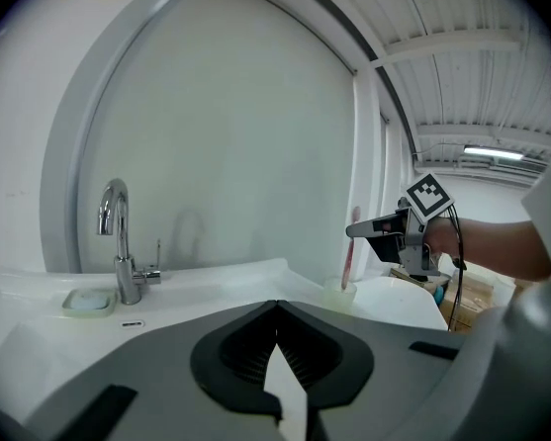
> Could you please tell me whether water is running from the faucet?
No, no water is coming out of the faucet.
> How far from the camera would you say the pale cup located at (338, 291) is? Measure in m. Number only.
0.310
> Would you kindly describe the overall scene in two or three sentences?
The view shows a white washbasin area with a curved metal faucet and a small dish beside it, in front of a large pale panel. On the right, a person's arm holds a gripper device with a black-and-white marker near a pinkish stick-like item standing over a pale cup. A white ceiling with a lit lamp is visible at the upper right.
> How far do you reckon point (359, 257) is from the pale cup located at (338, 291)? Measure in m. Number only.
1.007
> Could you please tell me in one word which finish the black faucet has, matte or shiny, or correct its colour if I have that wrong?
Silver
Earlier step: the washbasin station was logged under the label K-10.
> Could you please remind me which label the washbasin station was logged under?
Label K-10
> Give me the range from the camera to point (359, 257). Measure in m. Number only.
1.135
